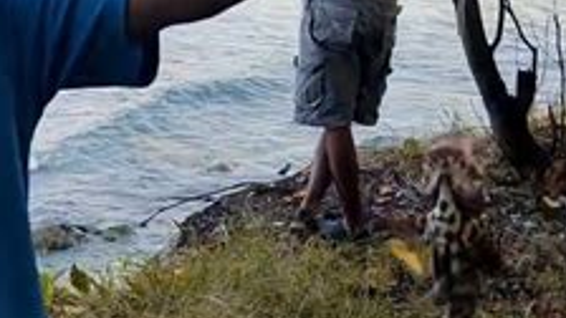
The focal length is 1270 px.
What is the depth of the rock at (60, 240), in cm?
723.0
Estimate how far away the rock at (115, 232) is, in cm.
729.7
